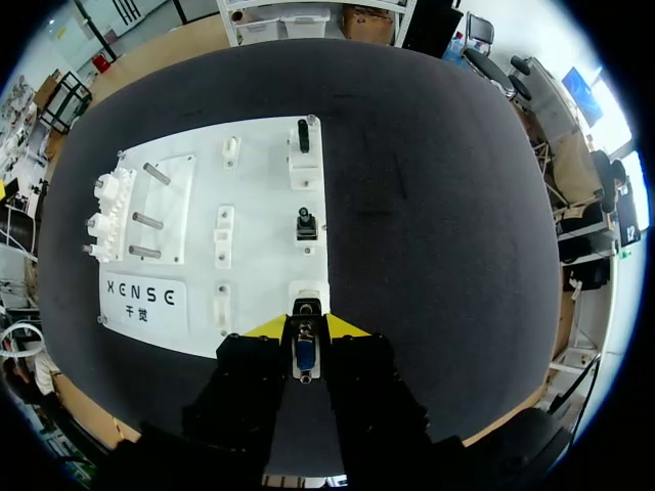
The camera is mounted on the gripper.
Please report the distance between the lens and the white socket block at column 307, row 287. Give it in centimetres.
18.6 centimetres
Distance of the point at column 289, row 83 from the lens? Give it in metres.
0.236 metres
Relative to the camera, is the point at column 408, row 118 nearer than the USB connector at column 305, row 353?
no
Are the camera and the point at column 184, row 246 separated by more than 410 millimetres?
no
